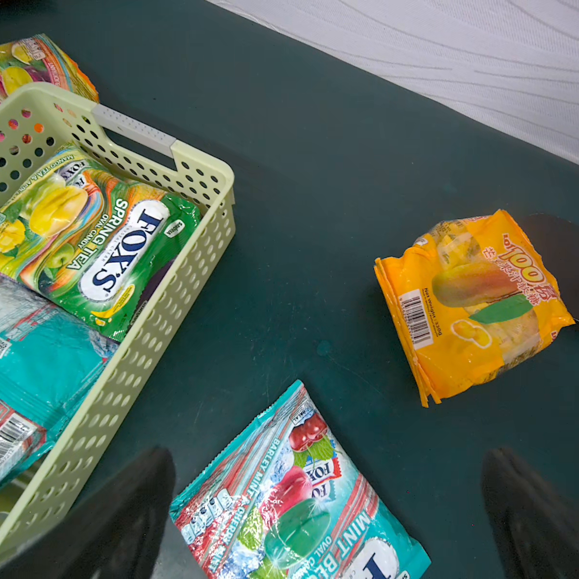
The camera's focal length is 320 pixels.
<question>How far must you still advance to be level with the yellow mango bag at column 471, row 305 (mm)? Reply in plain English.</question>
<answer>The approach-axis offset between the TCP and the yellow mango bag at column 471, row 305 is 206 mm.</answer>
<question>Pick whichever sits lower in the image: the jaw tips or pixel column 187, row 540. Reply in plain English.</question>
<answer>Pixel column 187, row 540 is lower in the image.</answer>
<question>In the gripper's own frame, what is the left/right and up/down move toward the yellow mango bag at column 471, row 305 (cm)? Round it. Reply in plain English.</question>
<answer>Aligning the claw with the yellow mango bag at column 471, row 305 in the gripper frame takes 14 cm right and 7 cm down.</answer>
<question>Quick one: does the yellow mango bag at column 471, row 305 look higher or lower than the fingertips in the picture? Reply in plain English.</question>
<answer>In the picture, the yellow mango bag at column 471, row 305 appears higher than the fingertips.</answer>
